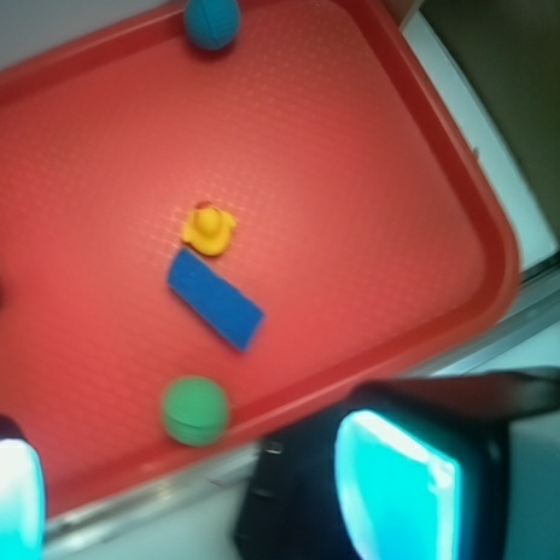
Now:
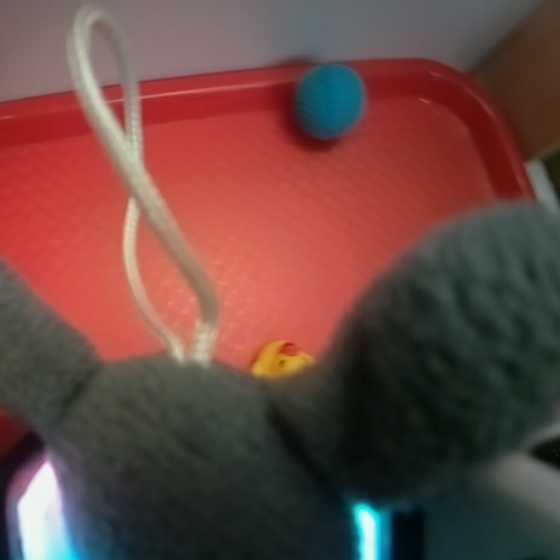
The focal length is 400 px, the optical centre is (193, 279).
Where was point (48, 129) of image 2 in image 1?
[9, 95]
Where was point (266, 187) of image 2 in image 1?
[180, 98]
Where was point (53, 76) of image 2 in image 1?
[2, 54]
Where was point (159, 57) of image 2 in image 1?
[74, 19]
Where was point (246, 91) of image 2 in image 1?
[148, 27]
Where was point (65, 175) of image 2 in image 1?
[28, 126]
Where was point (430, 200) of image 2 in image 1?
[319, 77]
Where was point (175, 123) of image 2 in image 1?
[101, 67]
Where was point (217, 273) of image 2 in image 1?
[153, 171]
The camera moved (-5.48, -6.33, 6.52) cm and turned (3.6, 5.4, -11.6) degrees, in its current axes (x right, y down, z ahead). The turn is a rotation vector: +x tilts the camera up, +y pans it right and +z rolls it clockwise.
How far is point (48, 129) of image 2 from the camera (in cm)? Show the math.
In image 1: (9, 95)
Lens distortion: too large to triangulate
Depth by eye ≈ 22.3 cm
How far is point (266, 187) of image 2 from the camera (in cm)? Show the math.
In image 1: (180, 98)
Lens distortion: small
Without the rotation = (180, 98) rotated by (-3.6, -5.4, 11.6) degrees = (177, 124)
Shift in x = 177 − 266 = -89 px
Pixels from centre = 177 − 193 = -16 px
Depth = (focal length × move right − pixels from centre × move ahead) / shift = (400 × (-5.48) − (-16) × 6.52) / (-89) = (-2192 − (-104.32)) / (-89) = -2087.68 / (-89) = 23.5 cm
